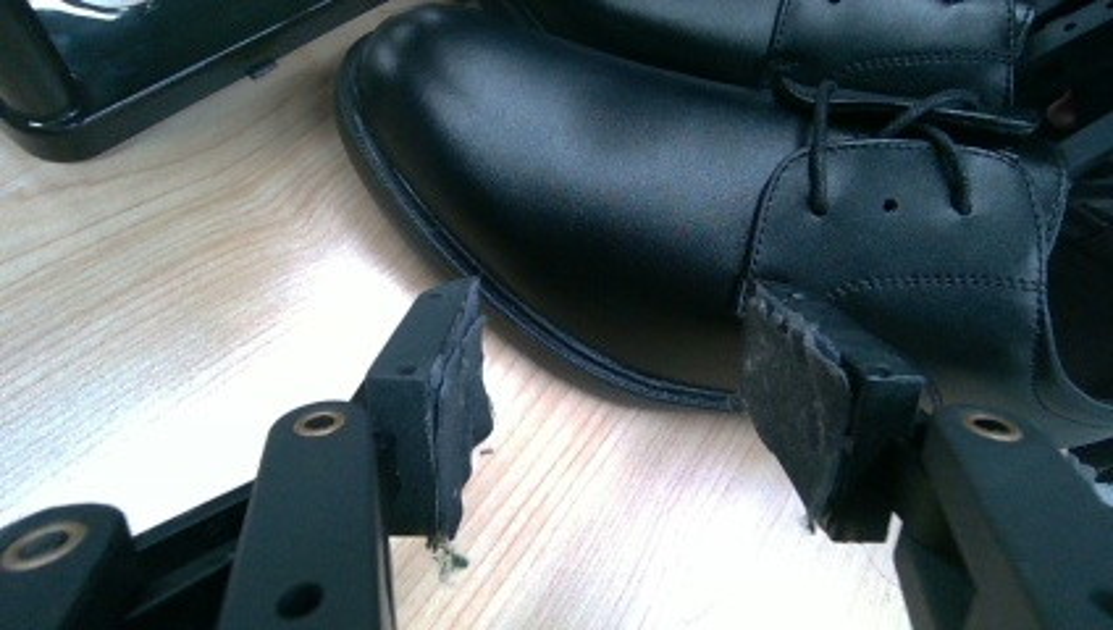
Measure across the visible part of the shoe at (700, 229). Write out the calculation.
Physical span ≈ 19.3 cm
Edges: (359, 169), (1046, 290)
Span in the image = √((1046 - 359)² + (290 - 169)²) = 698 px
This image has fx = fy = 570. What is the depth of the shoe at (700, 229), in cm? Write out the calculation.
Depth = focal length × physical span / span in the image = 570 × 19.3 / 698 = 15.8 cm
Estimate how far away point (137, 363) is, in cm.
15.0
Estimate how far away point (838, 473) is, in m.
0.077
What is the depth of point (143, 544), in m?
0.061
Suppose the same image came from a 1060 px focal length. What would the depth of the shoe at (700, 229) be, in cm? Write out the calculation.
Depth = focal length × physical span / span in the image = 1060 × 19.3 / 698 = 29.3 cm
